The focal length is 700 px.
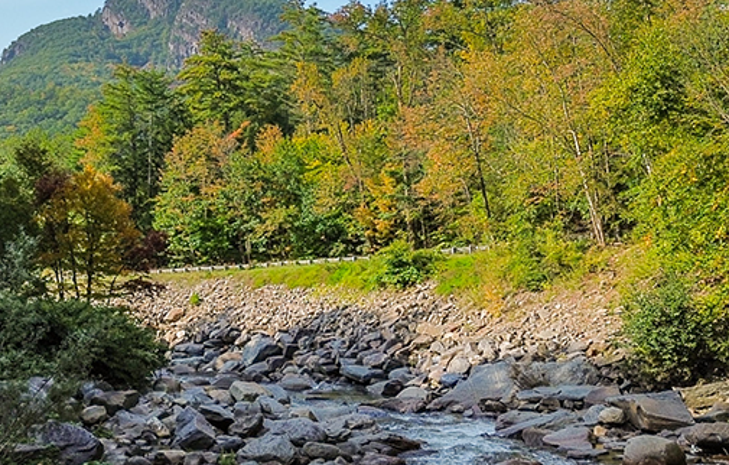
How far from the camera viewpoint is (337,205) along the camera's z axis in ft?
129

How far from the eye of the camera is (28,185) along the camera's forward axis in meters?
20.8

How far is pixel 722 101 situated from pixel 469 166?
15.5 metres

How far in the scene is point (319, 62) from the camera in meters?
51.6

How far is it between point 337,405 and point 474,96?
53.6 feet

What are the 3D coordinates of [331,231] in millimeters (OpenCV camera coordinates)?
(-2039, -73, 41804)

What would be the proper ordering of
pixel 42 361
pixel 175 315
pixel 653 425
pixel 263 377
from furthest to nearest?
pixel 175 315 → pixel 263 377 → pixel 653 425 → pixel 42 361

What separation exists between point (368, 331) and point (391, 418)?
433 inches

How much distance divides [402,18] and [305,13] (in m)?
13.4

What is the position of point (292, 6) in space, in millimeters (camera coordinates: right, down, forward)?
(-5696, -17696, 54034)

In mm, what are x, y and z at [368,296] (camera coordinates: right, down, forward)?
(144, 2719, 29963)

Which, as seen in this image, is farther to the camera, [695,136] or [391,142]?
[391,142]

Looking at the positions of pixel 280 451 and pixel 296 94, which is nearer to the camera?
pixel 280 451

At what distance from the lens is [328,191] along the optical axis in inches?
1551

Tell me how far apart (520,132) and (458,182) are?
209 inches

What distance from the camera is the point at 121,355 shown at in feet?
41.9

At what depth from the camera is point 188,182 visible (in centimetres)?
4416

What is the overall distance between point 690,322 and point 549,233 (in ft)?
30.5

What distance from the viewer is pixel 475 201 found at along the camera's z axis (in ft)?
99.4

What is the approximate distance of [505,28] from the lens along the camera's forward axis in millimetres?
34553

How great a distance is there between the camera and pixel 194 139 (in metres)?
44.3

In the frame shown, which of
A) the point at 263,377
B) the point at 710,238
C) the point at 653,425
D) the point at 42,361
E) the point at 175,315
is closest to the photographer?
the point at 42,361

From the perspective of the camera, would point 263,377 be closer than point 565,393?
No
